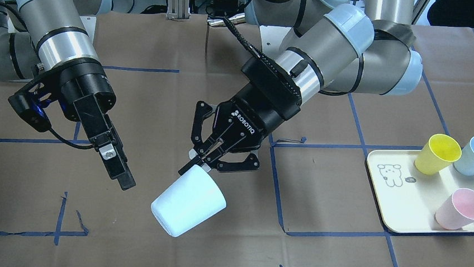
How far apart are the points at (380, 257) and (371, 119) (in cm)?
38.5
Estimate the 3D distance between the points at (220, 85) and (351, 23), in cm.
57.8
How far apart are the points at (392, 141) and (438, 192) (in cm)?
16.6
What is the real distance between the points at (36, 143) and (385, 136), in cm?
88.2
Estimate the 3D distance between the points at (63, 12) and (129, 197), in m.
0.452
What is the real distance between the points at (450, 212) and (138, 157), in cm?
71.3
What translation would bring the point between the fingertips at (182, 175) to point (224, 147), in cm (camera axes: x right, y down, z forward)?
6.0, -3.9, -1.6
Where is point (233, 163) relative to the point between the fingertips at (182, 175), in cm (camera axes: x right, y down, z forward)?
7.2, -1.7, -1.3
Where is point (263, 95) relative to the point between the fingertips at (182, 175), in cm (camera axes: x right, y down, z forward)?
11.1, -10.7, -3.1
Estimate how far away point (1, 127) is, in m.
0.970
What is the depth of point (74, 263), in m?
0.811
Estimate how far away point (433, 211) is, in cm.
90.5
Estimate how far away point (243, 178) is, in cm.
93.3
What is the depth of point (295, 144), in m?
0.986
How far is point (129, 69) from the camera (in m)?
1.084
